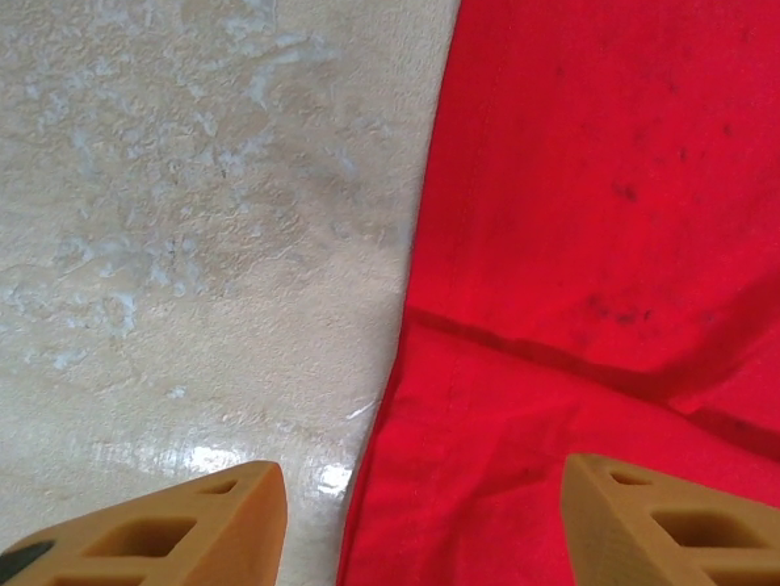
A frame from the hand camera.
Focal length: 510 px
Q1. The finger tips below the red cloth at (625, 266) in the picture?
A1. yes

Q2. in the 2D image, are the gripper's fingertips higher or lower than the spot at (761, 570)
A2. higher

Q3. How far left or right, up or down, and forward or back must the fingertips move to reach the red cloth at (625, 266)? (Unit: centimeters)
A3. right by 6.2 centimeters, up by 1.1 centimeters, forward by 7.3 centimeters

